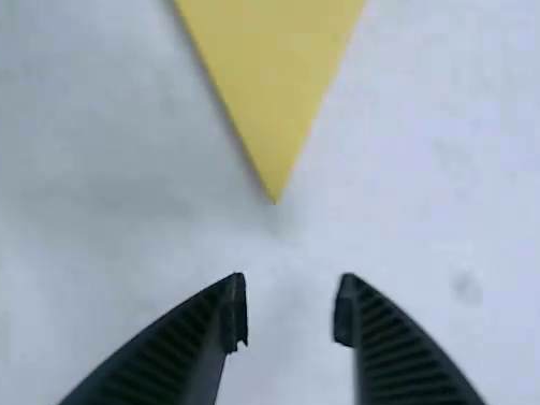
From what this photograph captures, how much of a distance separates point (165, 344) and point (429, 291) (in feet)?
0.282

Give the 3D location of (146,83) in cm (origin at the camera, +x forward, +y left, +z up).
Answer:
(12.5, 3.2, 3.0)

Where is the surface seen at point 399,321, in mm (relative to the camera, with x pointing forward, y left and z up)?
(106, -29, -26)

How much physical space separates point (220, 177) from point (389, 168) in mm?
46

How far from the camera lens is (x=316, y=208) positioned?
138mm

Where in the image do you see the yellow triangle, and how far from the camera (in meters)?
(270, 61), 0.123 meters

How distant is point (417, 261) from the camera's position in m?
0.144

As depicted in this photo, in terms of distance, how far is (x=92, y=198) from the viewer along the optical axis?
141 millimetres

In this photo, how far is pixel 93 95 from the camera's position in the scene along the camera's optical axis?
0.128 metres

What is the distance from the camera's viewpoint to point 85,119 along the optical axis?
0.131 metres

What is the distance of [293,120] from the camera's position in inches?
5.04

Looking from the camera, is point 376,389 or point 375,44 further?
point 375,44

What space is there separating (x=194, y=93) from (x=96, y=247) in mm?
58

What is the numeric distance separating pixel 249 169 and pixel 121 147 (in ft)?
0.116

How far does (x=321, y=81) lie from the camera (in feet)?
0.405

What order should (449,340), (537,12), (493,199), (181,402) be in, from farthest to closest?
1. (449,340)
2. (493,199)
3. (537,12)
4. (181,402)

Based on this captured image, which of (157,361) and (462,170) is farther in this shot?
(462,170)

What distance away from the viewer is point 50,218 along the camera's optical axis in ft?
0.475
